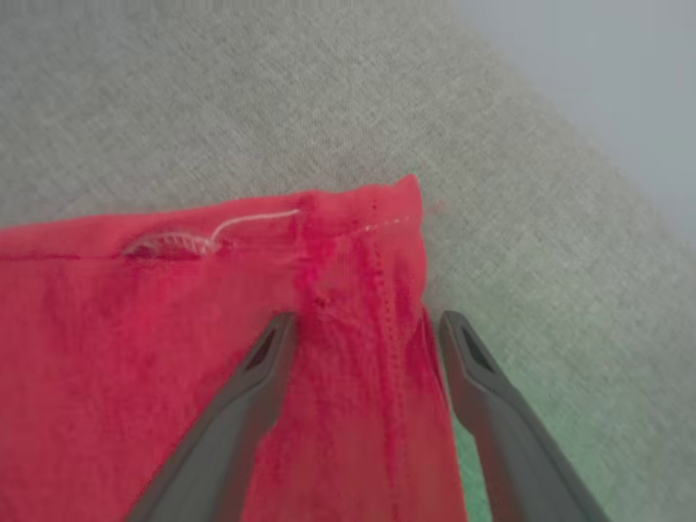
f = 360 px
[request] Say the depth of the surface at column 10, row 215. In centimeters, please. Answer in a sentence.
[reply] The camera is 11.5cm from the surface at column 10, row 215.
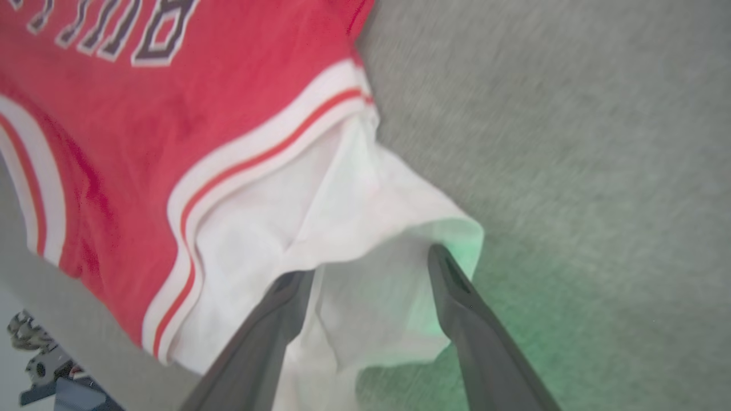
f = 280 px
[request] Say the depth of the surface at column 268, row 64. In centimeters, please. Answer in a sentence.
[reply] The camera is 11.0cm from the surface at column 268, row 64.
